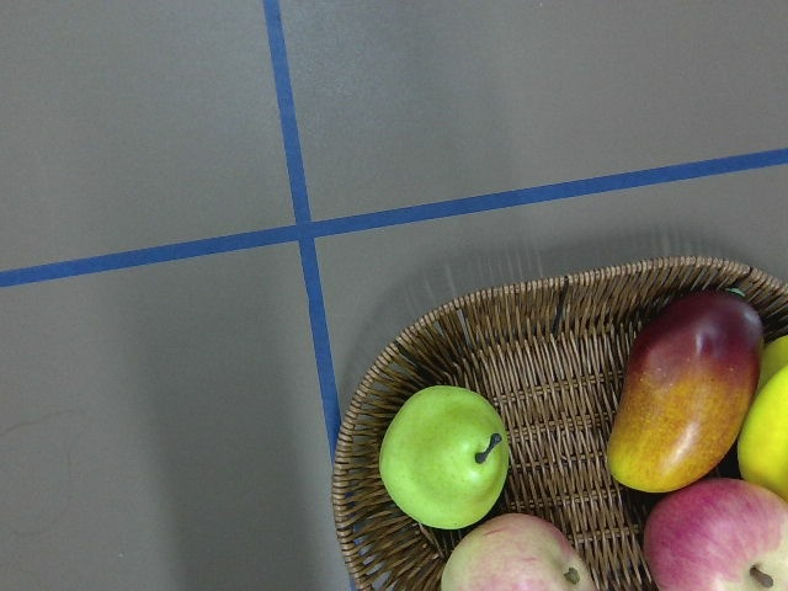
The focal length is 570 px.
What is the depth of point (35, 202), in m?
0.364
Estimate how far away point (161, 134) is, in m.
0.366
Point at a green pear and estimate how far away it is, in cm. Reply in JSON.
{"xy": [445, 448], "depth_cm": 27.8}
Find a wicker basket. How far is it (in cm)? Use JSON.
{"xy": [539, 345], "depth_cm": 35.5}
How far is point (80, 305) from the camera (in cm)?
36.3
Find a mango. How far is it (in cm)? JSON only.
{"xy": [693, 362], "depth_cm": 30.0}
